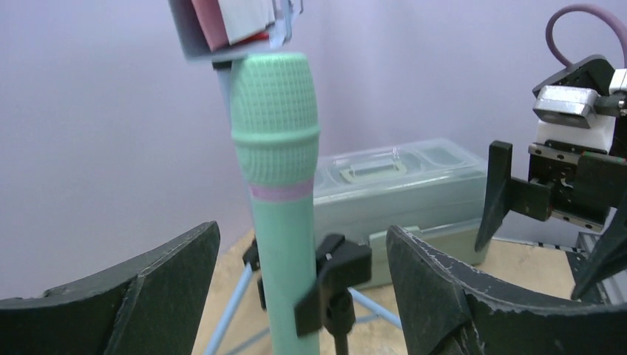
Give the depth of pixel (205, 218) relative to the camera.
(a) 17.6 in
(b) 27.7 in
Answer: (b) 27.7 in
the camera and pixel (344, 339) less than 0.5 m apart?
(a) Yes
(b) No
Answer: (a) Yes
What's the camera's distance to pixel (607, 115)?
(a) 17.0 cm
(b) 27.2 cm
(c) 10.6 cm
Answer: (b) 27.2 cm
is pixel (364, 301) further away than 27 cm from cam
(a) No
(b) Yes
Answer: (b) Yes
